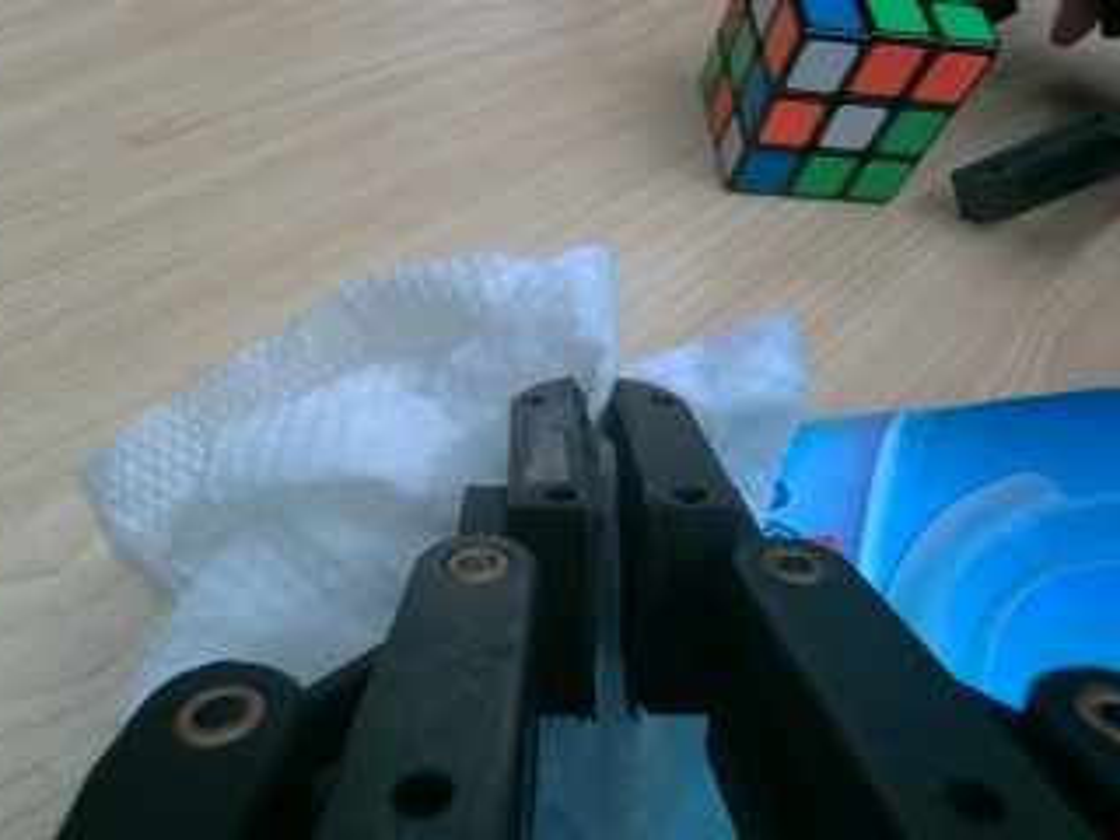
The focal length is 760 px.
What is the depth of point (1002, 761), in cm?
4.9
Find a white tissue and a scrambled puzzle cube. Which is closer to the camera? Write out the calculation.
White tissue: pixel (278, 488), depth ≈ 13.9 cm
Scrambled puzzle cube: pixel (838, 78), depth ≈ 20.1 cm
Compare the depths: 13.9 < 20.1
Closer to the camera: white tissue
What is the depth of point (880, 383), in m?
0.208
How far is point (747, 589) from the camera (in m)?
0.069
